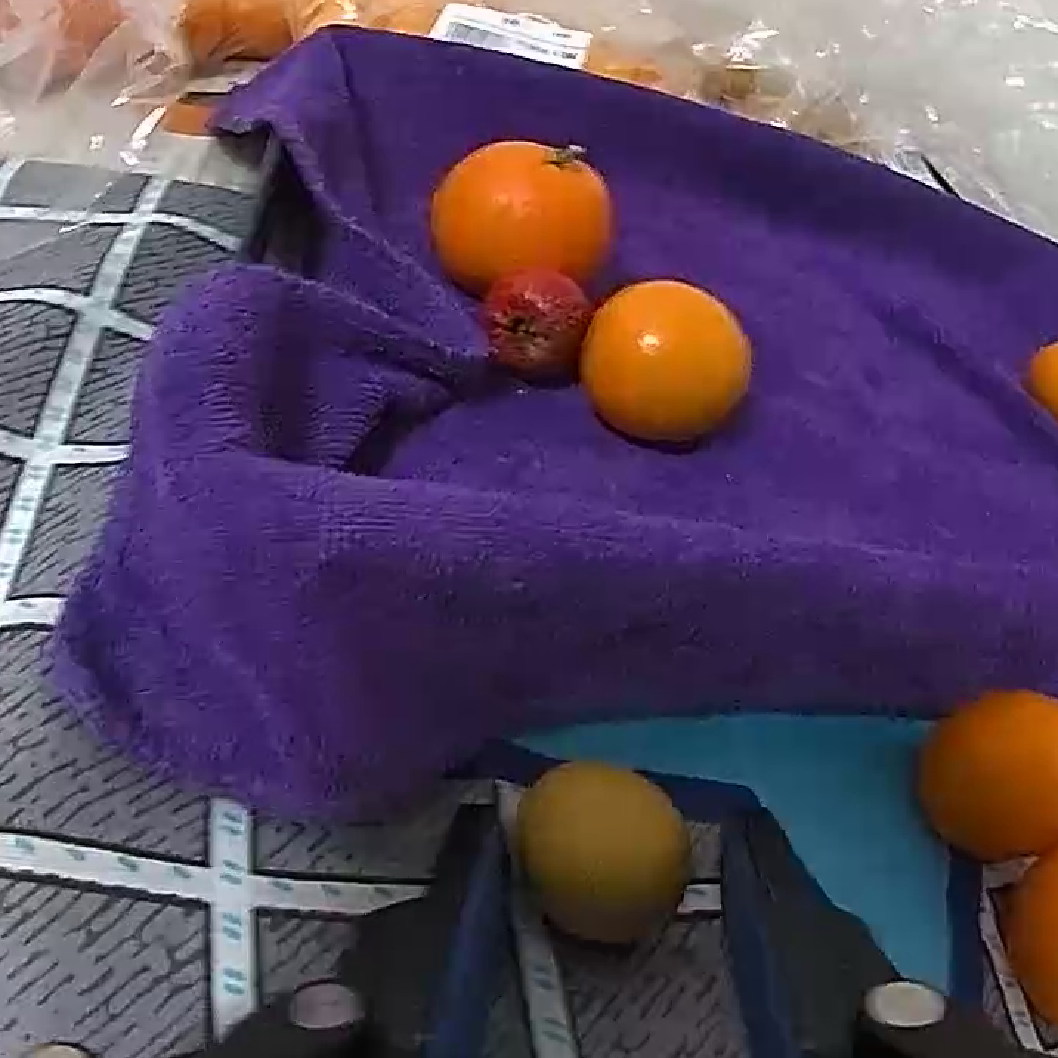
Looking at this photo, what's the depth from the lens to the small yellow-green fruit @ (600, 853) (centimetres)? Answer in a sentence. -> The small yellow-green fruit @ (600, 853) is at a depth of 11.1 cm.
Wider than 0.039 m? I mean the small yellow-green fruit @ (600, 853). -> nope
